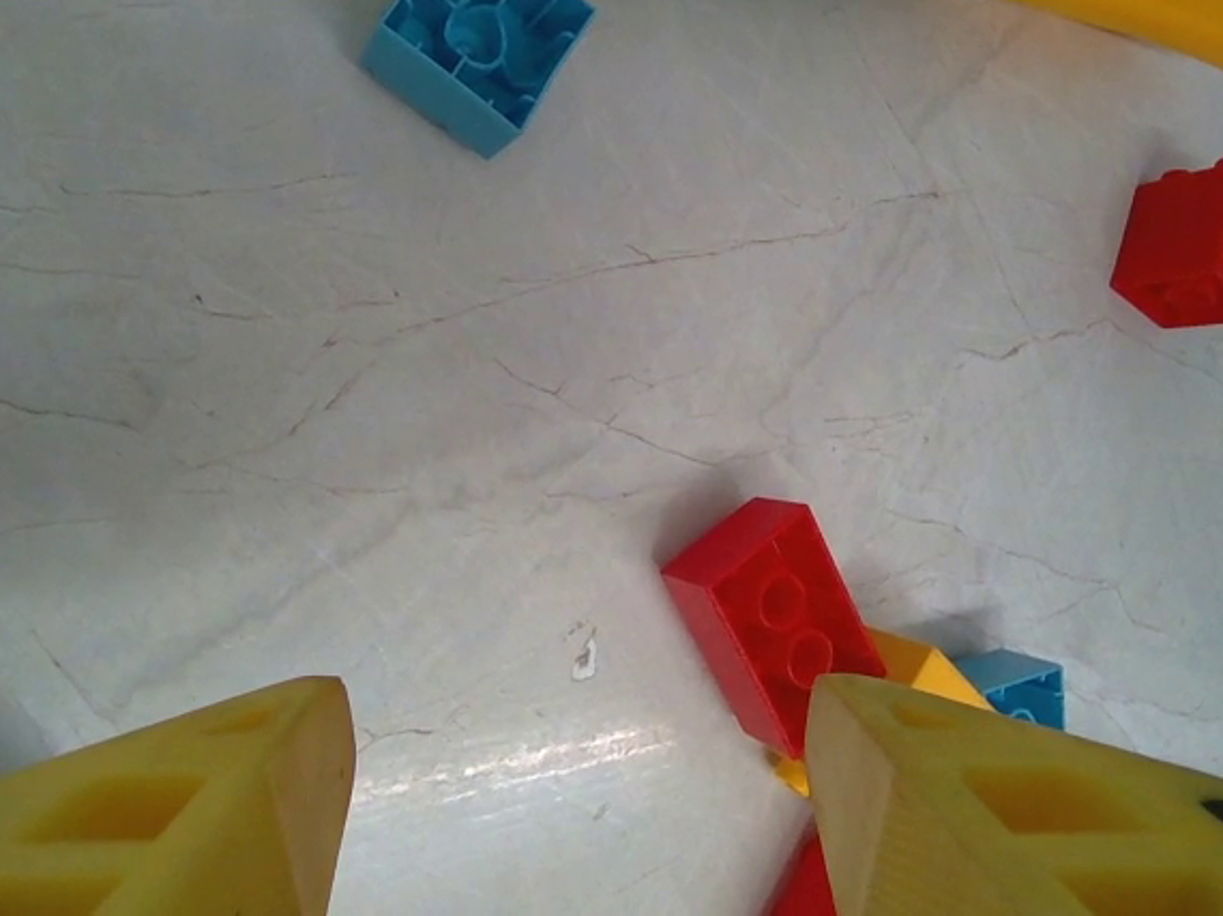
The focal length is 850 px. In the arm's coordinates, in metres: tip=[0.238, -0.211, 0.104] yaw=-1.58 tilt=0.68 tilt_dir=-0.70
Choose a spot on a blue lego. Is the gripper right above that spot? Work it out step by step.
Blue lego: pixel (1024, 685)
Where the gripper would land: (377, 600)
Offset right in the image ≈ 0.169 m
Offset up in the image ≈ -0.034 m
Image right, in the arm's axes = (cos(yaw), sin(yaw)) = (cos(-1.58), sin(-1.58)) = (-0.009, -1.000)
Image up, in the arm's axes = (-sin(yaw), cos(yaw)) = (1.000, -0.009)
Move = offset right · image right + offset up · image up = 0.169 · (-0.009, -1.000) + (-0.034) · (1.000, -0.009) = (-0.036, -0.169) m
New position = tip + move = (0.238, -0.211) + (-0.036, -0.169) = (0.202, -0.380) m
Distance to move = √((-0.036)² + (-0.169)²) = 0.173 m
Lined up (within 0.02 m)? 0.173 ≥ 0.02, so no
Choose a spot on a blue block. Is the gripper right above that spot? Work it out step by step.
Blue block: pixel (470, 46)
Where the gripper would land: (377, 600)
Offset right in the image ≈ 0.013 m
Offset up in the image ≈ 0.109 m
Image right, in the arm's axes = (cos(yaw), sin(yaw)) = (cos(-1.58), sin(-1.58)) = (-0.009, -1.000)
Image up, in the arm's axes = (-sin(yaw), cos(yaw)) = (1.000, -0.009)
Move = offset right · image right + offset up · image up = 0.013 · (-0.009, -1.000) + 0.109 · (1.000, -0.009) = (0.109, -0.014) m
New position = tip + move = (0.238, -0.211) + (0.109, -0.014) = (0.347, -0.225) m
Distance to move = √(0.109² + (-0.014)²) = 0.110 m
Lined up (within 0.02 m)? 0.110 ≥ 0.02, so no
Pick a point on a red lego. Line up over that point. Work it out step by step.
Red lego: pixel (1196, 241)
Where the gripper would land: (377, 600)
Offset right in the image ≈ 0.239 m
Offset up in the image ≈ 0.091 m
Image right, in the arm's axes = (cos(yaw), sin(yaw)) = (cos(-1.58), sin(-1.58)) = (-0.009, -1.000)
Image up, in the arm's axes = (-sin(yaw), cos(yaw)) = (1.000, -0.009)
Move = offset right · image right + offset up · image up = 0.239 · (-0.009, -1.000) + 0.091 · (1.000, -0.009) = (0.089, -0.240) m
New position = tip + move = (0.238, -0.211) + (0.089, -0.240) = (0.327, -0.451) m
Distance to move = √(0.089² + (-0.240)²) = 0.256 m
Already lined up (within 0.02 m)? 0.256 ≥ 0.02, so no
